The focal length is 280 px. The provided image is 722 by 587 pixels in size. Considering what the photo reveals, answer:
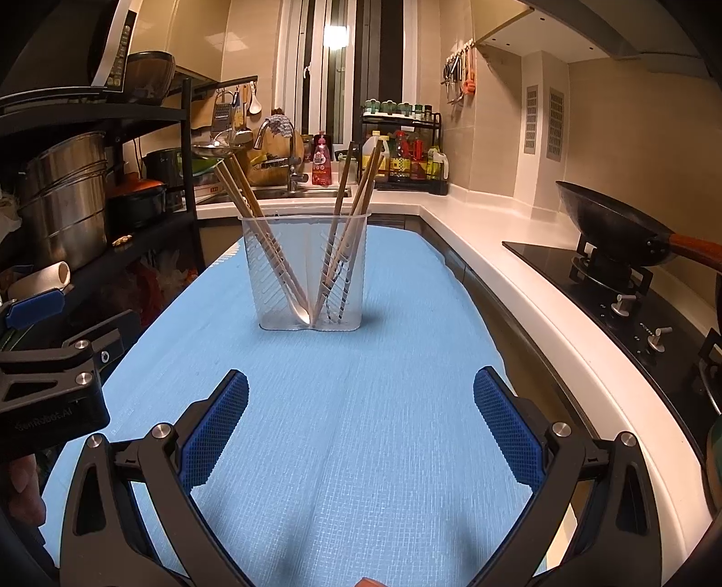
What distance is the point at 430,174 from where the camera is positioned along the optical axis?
1.213 m

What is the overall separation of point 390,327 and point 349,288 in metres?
0.081

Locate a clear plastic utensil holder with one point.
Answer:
(309, 271)

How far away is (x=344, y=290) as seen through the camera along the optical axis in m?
0.346

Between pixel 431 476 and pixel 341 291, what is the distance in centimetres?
23.5

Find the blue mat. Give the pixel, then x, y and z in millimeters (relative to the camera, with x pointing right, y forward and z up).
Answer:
(360, 407), at (-1, 255, -110)

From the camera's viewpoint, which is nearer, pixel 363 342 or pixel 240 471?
pixel 240 471

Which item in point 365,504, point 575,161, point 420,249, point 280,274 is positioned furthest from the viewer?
point 575,161

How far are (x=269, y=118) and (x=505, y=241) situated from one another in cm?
105.8

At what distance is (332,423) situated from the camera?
0.777ft

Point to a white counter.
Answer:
(519,280)

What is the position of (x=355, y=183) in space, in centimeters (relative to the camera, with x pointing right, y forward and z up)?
(-2.6, 133.9, 55.8)

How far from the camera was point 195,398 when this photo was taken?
24.3 cm

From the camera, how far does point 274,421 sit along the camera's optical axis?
23.3 cm

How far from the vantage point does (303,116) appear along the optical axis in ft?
4.296

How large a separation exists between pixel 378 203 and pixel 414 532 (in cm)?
89.3

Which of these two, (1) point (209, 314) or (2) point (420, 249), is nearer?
(1) point (209, 314)

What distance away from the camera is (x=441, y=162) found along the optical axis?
109.8 centimetres

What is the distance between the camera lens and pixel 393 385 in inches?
11.06

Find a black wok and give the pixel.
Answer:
(614,225)

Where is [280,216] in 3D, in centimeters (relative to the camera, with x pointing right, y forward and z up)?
(-9.1, 29.8, 8.6)
